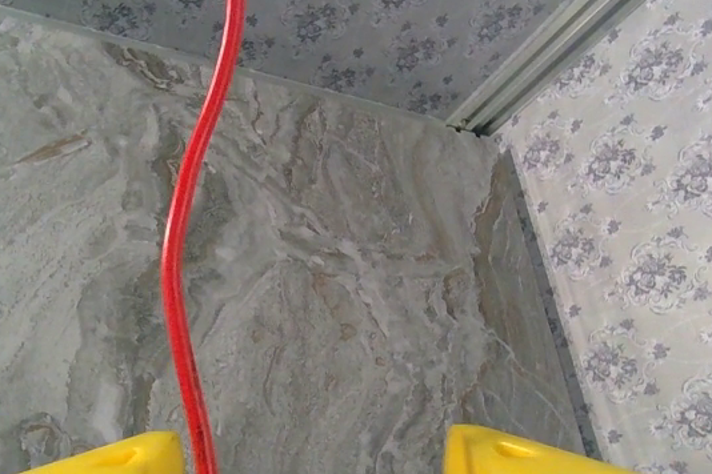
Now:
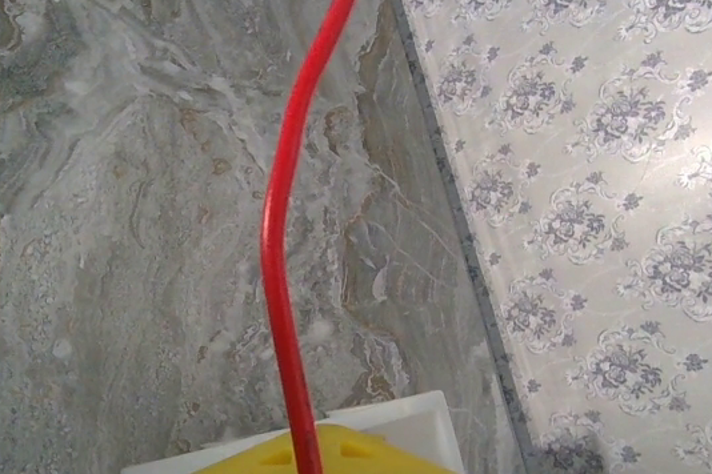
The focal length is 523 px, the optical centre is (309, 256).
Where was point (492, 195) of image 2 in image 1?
[612, 368]
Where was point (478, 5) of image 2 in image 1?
[597, 178]
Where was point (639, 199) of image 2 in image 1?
out of view
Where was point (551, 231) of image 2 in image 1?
[684, 420]
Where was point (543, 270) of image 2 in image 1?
[675, 462]
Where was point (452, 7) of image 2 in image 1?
[568, 175]
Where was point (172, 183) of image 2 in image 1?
[303, 348]
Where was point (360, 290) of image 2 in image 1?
hidden
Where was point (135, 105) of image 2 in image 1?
[274, 270]
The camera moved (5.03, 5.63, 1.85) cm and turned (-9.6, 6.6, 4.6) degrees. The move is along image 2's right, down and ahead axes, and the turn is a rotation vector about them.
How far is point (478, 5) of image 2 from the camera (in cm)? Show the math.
In image 1: (597, 178)
Lens distortion: small
Corrected for the turn = (597, 178) rotated by (9.6, -6.6, -4.6) degrees = (523, 72)
Disparity in y = 72 - 5 = 67 px
Pixels from centre = 72 - 256 = -184 px
Depth = (focal length × move down - pixels from centre × move ahead) / disparity = (523 × 5.63 - (-184) × 1.85) / 67 = (2944.49 - (-340.4)) / 67 = 3284.89 / 67 = 49.0 cm
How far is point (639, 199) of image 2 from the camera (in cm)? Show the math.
In image 1: out of view, so can't triangulate
Estimated depth ≈ 36.8 cm
